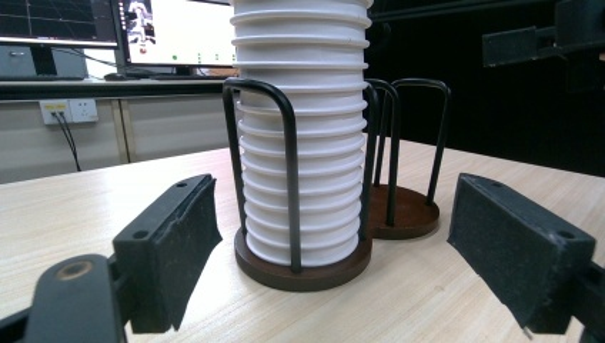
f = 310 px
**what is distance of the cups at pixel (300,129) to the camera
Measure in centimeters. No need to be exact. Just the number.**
18

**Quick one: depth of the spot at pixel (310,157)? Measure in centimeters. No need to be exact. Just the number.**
18

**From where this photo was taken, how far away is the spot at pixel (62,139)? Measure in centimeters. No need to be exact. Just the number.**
122

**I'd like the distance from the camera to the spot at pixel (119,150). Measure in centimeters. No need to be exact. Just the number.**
138

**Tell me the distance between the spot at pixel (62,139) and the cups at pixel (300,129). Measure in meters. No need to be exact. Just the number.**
1.42

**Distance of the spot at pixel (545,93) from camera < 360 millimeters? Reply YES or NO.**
NO

